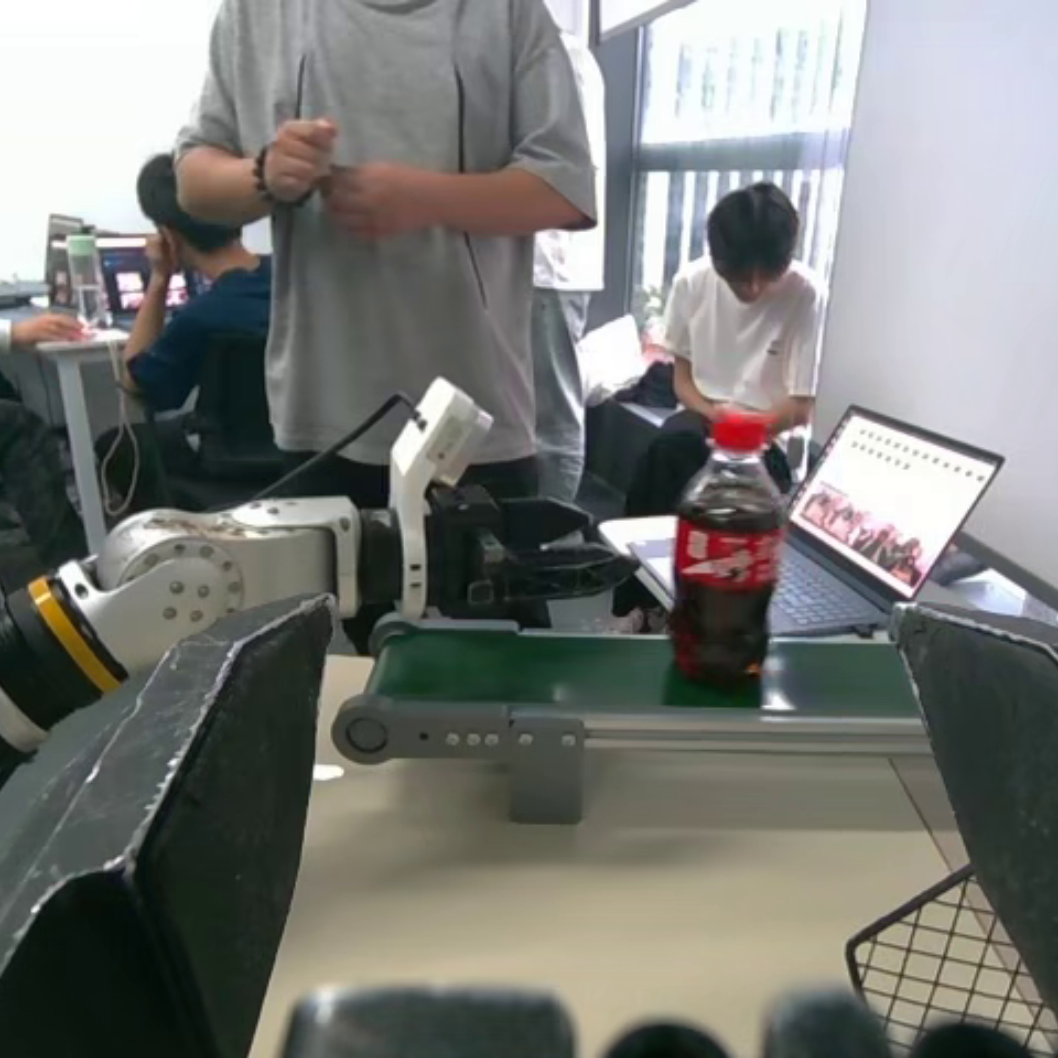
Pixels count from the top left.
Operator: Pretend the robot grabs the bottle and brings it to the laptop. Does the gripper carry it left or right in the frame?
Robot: right
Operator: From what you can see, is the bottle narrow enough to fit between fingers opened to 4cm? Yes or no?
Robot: no
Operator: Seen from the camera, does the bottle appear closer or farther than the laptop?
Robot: closer
